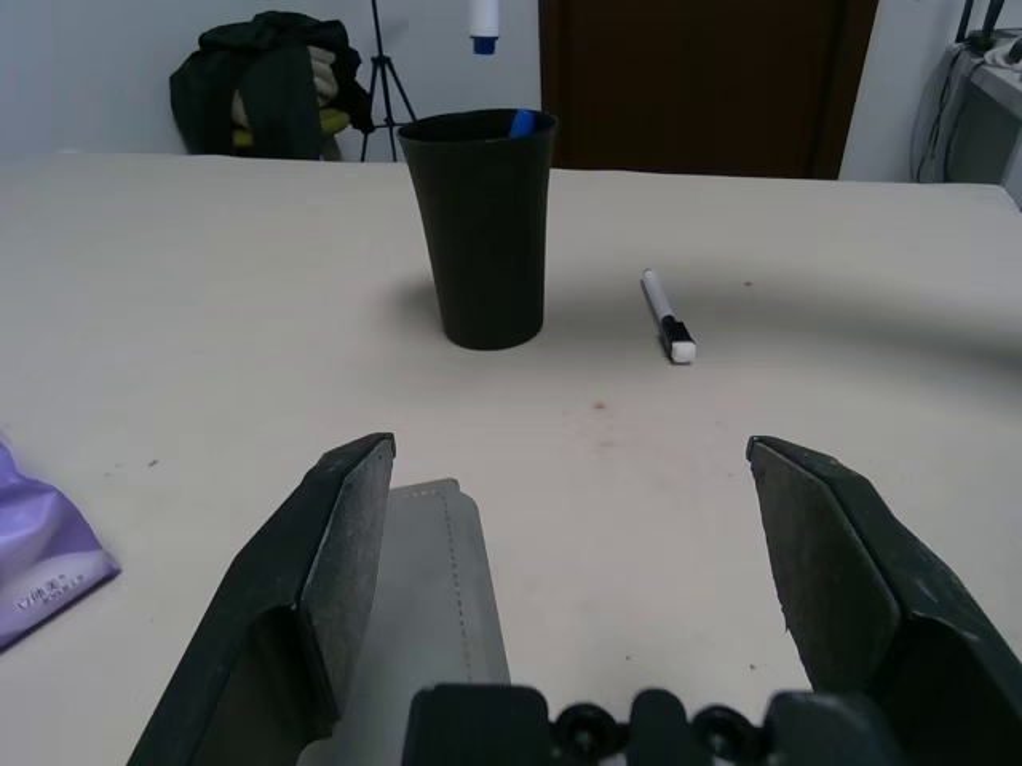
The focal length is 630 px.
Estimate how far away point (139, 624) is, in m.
0.217
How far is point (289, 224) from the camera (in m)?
0.577
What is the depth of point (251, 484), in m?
0.276
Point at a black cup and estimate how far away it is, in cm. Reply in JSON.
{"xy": [481, 179], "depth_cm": 29.8}
